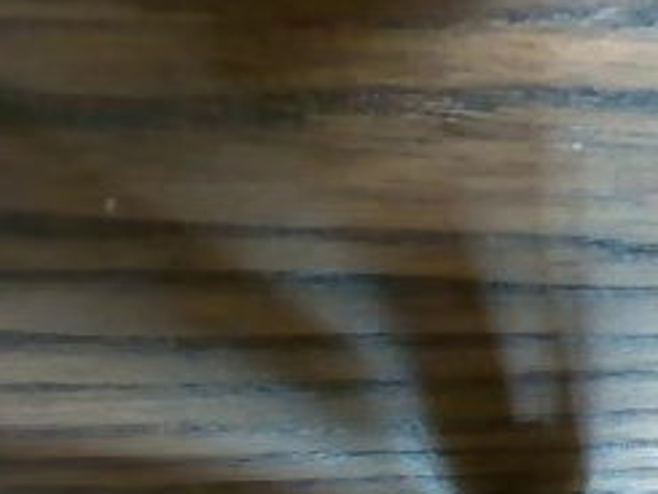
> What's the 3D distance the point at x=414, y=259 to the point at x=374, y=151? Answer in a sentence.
That's roughly 1.1 centimeters.
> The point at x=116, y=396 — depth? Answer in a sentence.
I'd say 7.9 centimeters.
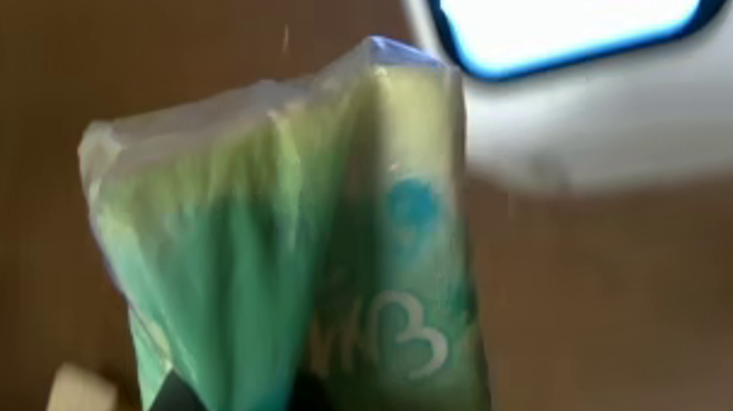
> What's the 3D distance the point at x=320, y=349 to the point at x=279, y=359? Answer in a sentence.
That's roughly 1.9 centimeters.
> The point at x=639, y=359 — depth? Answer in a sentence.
I'd say 25.0 centimeters.
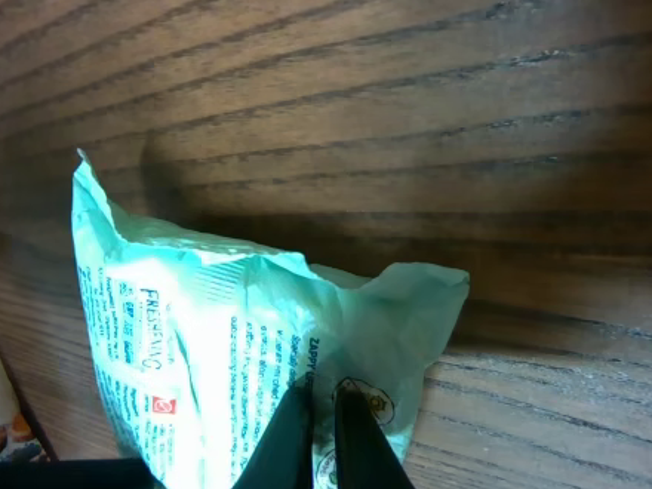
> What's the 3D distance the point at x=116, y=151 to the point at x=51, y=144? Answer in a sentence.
That's roughly 2.6 centimeters.
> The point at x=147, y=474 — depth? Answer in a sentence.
I'd say 12.1 centimeters.
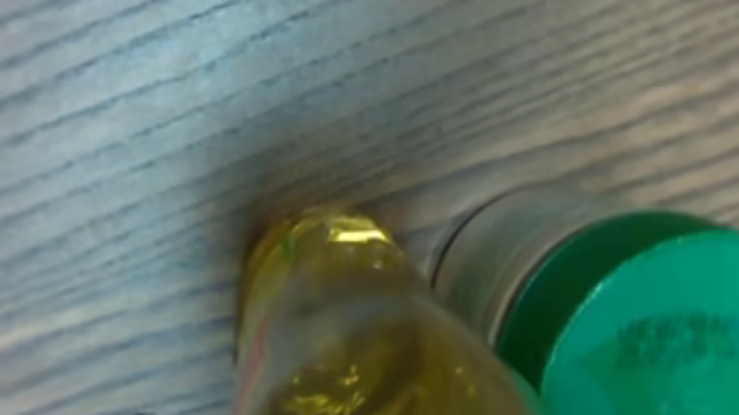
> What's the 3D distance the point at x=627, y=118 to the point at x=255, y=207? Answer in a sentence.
That's roughly 11.0 centimeters.
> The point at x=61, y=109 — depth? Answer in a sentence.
I'd say 18.3 centimeters.
